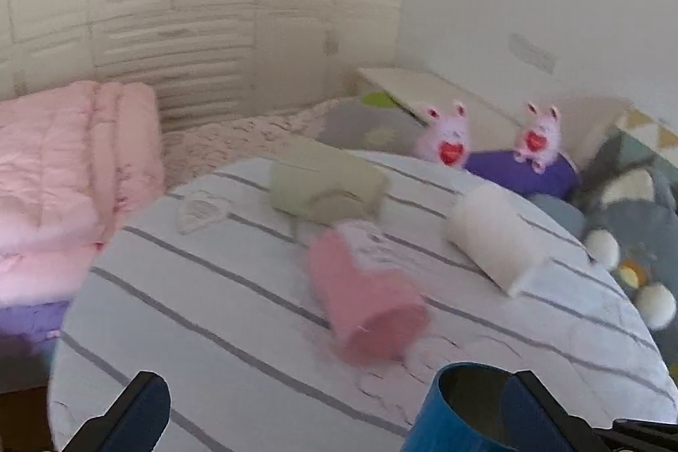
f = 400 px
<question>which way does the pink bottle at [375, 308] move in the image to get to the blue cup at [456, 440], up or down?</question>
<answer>down</answer>
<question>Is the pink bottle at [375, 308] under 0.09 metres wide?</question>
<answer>Yes</answer>
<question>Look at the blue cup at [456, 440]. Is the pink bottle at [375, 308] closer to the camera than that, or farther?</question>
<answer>farther</answer>
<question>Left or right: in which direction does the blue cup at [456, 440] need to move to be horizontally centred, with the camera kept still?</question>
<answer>left</answer>
